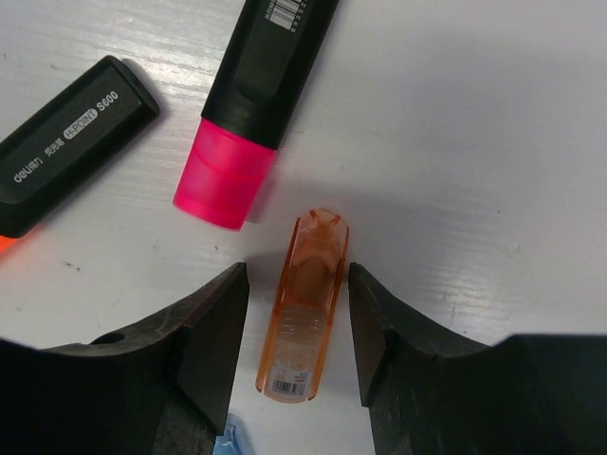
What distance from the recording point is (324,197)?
140 millimetres

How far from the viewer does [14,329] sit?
0.527 ft

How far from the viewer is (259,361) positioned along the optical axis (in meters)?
0.164

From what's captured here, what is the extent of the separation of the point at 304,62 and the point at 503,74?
6.8 centimetres

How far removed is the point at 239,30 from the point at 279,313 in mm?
99

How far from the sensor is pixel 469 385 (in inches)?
1.64

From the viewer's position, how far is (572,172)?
136 millimetres

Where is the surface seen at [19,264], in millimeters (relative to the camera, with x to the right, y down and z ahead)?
(-120, 16, 151)

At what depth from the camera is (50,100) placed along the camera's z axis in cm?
12.2

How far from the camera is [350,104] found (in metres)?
0.130

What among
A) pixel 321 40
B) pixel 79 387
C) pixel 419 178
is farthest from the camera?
pixel 419 178

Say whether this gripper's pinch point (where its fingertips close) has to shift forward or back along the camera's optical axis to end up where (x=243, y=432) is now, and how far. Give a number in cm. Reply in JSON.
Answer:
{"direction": "forward", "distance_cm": 2.7}

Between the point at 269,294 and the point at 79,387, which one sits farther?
the point at 269,294

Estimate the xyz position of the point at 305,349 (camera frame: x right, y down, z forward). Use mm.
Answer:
(-2, 49, 147)

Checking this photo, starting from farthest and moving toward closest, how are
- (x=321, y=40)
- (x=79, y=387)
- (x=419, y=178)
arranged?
(x=419, y=178) > (x=321, y=40) > (x=79, y=387)

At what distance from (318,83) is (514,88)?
0.222 ft

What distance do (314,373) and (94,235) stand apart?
0.342 ft

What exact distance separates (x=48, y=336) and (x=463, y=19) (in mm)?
206

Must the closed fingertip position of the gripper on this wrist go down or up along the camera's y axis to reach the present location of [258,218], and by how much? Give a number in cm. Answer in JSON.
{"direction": "up", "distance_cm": 2.1}

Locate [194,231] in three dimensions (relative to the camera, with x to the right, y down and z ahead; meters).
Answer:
(-0.046, 0.003, 0.145)

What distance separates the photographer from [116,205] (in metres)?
0.142

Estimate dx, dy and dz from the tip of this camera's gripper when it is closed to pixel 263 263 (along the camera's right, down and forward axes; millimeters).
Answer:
(-14, -4, 0)

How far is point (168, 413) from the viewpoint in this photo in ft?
0.228

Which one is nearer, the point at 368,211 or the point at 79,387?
the point at 79,387

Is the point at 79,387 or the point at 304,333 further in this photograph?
the point at 304,333

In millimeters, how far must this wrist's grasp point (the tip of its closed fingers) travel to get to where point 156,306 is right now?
62

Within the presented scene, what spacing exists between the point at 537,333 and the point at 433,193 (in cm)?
8.0
